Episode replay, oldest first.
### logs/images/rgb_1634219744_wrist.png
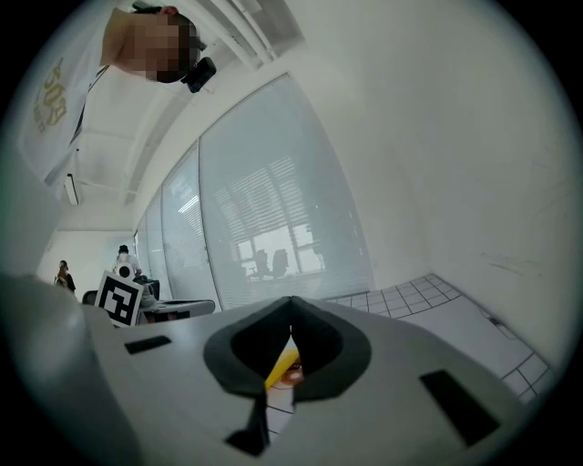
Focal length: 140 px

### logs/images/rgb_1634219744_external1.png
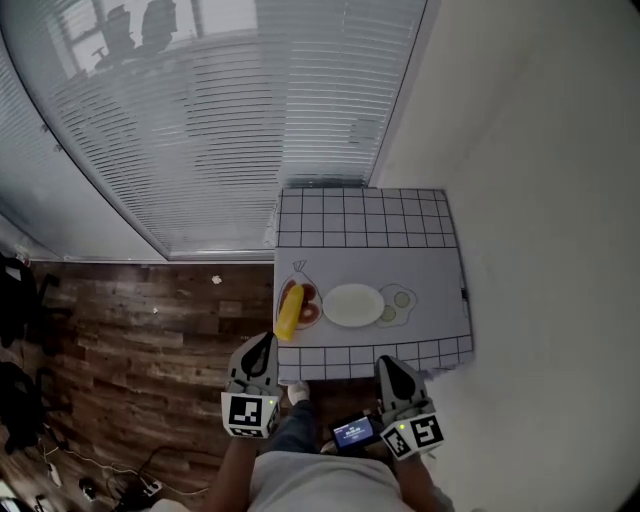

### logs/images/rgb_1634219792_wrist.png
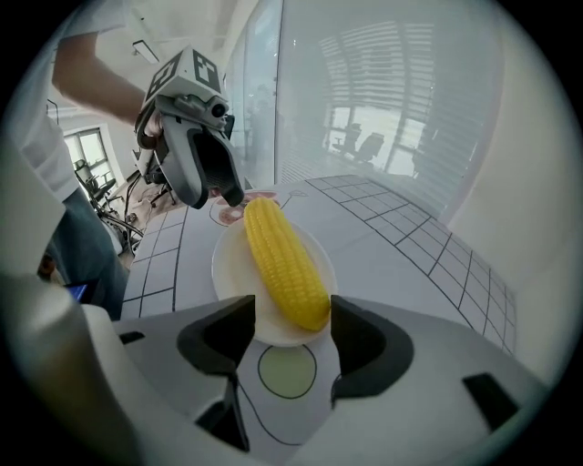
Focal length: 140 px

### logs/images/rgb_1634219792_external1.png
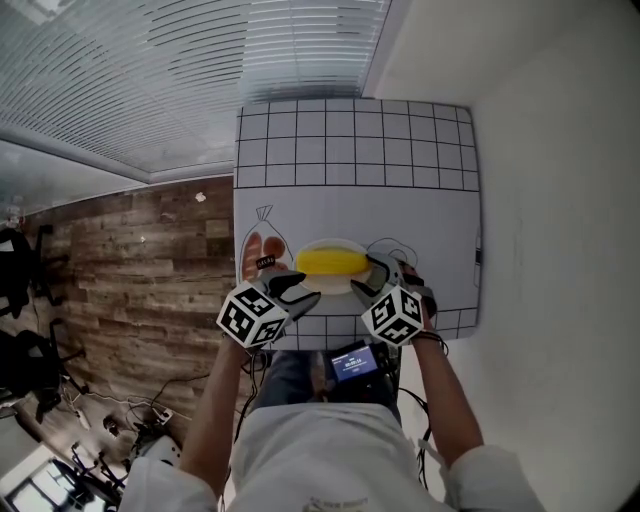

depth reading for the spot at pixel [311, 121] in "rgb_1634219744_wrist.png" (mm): 676
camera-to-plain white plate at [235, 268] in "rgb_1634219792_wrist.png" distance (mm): 144
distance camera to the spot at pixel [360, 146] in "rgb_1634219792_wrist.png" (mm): 416
